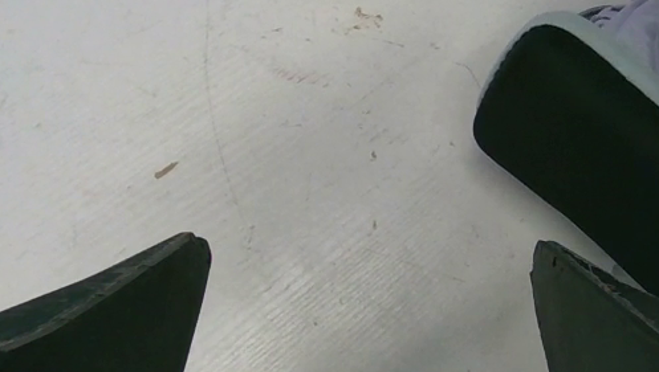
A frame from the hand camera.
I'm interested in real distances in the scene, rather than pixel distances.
direct distance pixel (x=155, y=70)–pixel (x=516, y=313) ... 214 mm
depth at pixel (x=12, y=160) ... 296 mm
real distance pixel (x=12, y=160) to pixel (x=43, y=99) ... 34 mm
camera depth of pixel (x=516, y=313) ... 253 mm
direct distance pixel (x=569, y=309)–pixel (x=527, y=266) ... 149 mm
